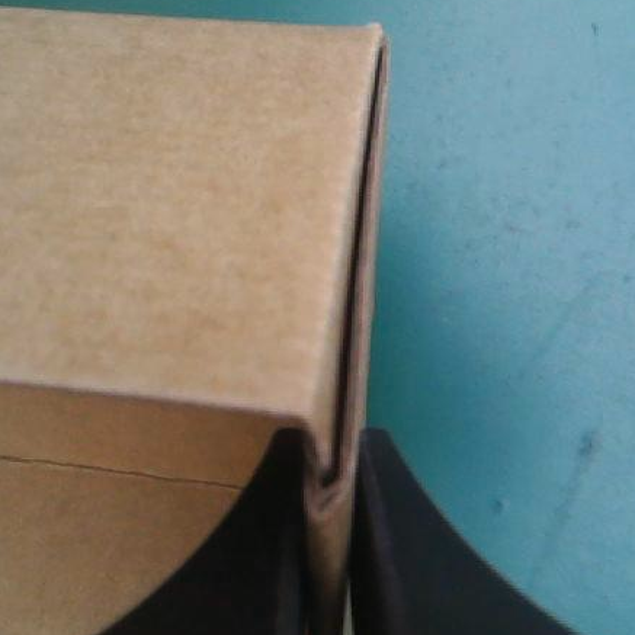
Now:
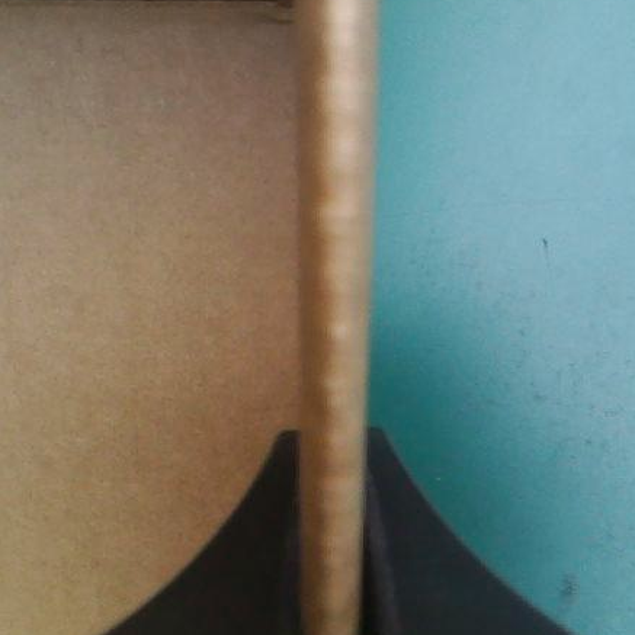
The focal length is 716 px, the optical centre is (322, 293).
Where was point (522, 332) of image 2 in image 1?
[557, 143]
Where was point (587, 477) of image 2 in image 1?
[622, 320]
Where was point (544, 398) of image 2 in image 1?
[577, 226]
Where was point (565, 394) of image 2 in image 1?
[604, 221]
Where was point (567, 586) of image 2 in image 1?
[587, 443]
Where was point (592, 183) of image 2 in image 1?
out of view
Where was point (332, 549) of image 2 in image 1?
moved
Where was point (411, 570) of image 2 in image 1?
on the gripper
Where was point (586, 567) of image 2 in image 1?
[611, 422]
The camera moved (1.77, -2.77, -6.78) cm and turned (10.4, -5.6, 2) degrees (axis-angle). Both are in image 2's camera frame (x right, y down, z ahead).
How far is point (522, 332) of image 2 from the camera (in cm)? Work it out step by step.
Match in image 1: (557, 143)
Lens distortion: small
Corrected for the turn = (557, 143) rotated by (-10.4, 5.6, -2) degrees = (628, 263)
Disparity in x = 628 - 522 = 106 px
Pixels from centre = 628 - 322 = 306 px
Depth = (focal length × move right - pixels from centre × move ahead) / disparity = (716 × 1.77 - 306 × (-6.78)) / 106 = (1267.32 - (-2074.68)) / 106 = 3342 / 106 = 31.5 cm
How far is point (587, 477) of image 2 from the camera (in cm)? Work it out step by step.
Match in image 1: (622, 320)
Lens distortion: small
Corrected for the turn = (622, 320) rotated by (-10.4, 5.6, -2) degrees = (720, 445)
Disparity in x = 720 - 587 = 133 px
Pixels from centre = 720 - 322 = 398 px
Depth = (focal length × move right - pixels from centre × move ahead) / disparity = (716 × 1.77 - 398 × (-6.78)) / 133 = (1267.32 - (-2698.44)) / 133 = 3965.76 / 133 = 29.8 cm
